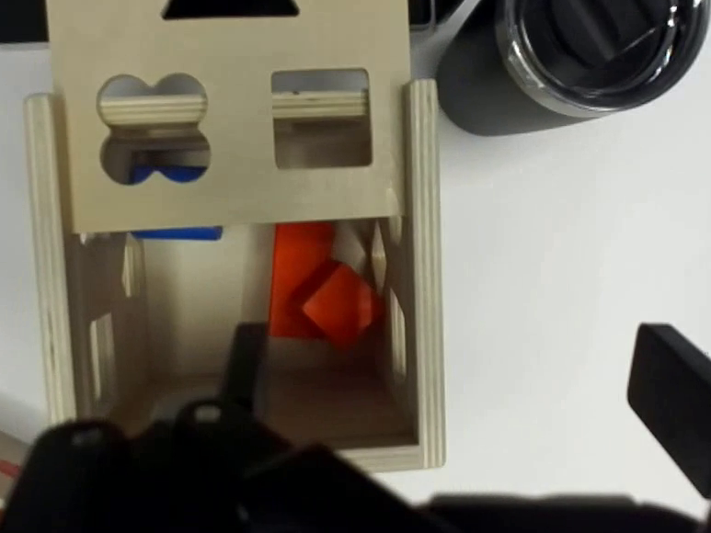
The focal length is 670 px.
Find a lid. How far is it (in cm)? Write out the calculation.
Location: (604, 13)
Edge pixels: (498, 27), (706, 27)
Size in pixels = 706 − 498 = 208 px
True size ≈ 7.3 cm
Distance from the camera = focal length × true size / size in pixels = 670 × 7.3 / 208 = 23.5 cm
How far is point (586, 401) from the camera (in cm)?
39.9
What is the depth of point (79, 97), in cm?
23.1
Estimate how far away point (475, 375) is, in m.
0.393
